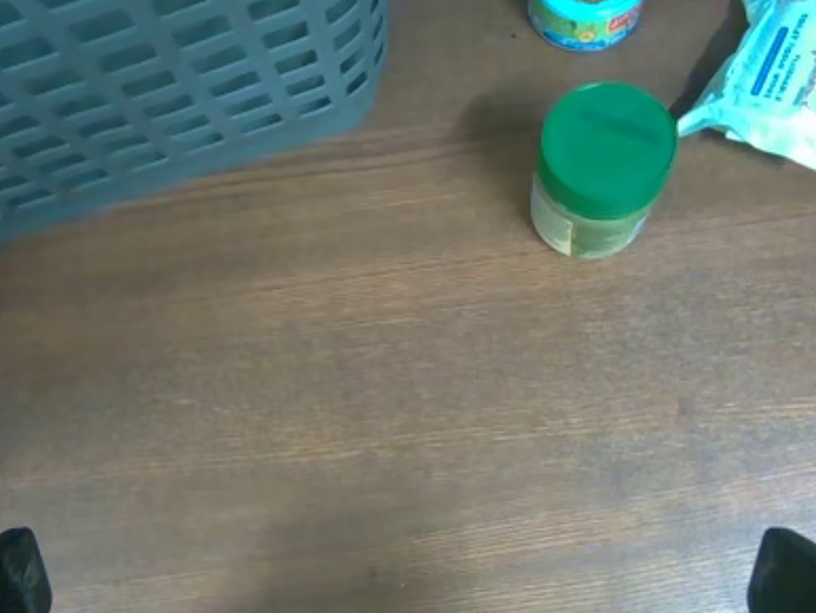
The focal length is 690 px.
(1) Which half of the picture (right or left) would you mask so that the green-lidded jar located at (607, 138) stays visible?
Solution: left
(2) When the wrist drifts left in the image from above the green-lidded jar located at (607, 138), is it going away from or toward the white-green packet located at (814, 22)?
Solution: away from
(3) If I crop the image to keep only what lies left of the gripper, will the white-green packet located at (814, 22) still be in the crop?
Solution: no
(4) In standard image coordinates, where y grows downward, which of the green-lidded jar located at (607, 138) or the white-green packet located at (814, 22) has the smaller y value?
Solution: the white-green packet
